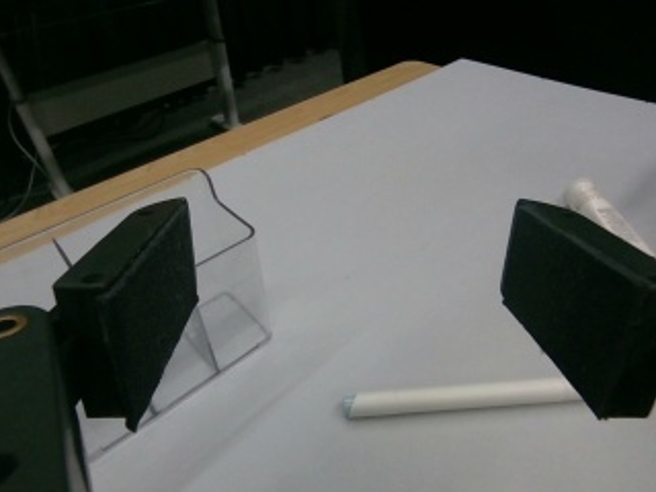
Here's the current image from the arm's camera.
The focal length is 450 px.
whats closer to the camera pixel (312, 308) or the white pen seen at (456, 398)

Of pixel (312, 308) and the white pen seen at (456, 398), the lower depth value goes to the white pen seen at (456, 398).

distance from camera to the organizer seen at (230, 316)?

The range from the camera to the organizer seen at (230, 316) is 252 millimetres.

dist pixel (433, 261) to the organizer seen at (230, 316)?

distance from pixel (433, 261) to the organizer seen at (230, 316) is roughly 163 millimetres

Now determine: pixel (433, 261) or pixel (380, 93), which is farther from the camera?

Of pixel (433, 261) and pixel (380, 93), the more remote from the camera is pixel (380, 93).

